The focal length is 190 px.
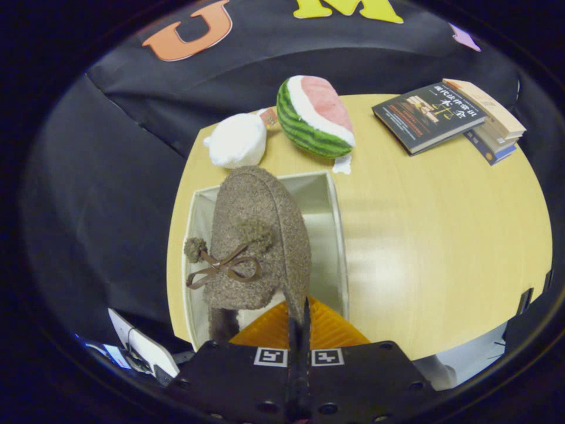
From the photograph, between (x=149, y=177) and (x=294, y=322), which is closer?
(x=294, y=322)

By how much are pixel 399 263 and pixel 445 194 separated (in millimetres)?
198

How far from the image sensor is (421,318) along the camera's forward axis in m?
0.211

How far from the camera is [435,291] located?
0.221 metres

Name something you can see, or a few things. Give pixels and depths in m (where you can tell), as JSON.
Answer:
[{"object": "white plush toy", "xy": [236, 141], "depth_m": 0.372}, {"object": "storage box", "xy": [336, 235]}, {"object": "wooden table", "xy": [442, 247], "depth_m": 0.248}, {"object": "watermelon plush", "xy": [316, 115], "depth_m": 0.298}]

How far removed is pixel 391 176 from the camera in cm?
33.9

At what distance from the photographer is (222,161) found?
0.394m

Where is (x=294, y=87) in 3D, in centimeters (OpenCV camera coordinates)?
(1.5, -30.4, 31.9)

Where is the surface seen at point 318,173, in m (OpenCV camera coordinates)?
(0.040, -0.051, 0.211)

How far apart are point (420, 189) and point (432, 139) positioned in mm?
134

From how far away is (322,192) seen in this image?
0.259m

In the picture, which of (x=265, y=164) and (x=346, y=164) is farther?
(x=265, y=164)

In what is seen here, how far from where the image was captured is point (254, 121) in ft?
1.266

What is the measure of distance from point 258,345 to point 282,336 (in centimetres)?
1.6

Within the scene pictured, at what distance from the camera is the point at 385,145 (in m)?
0.371

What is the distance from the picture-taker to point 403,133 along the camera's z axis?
322 mm

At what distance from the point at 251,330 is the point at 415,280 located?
0.299 m

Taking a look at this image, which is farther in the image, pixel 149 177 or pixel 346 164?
pixel 149 177
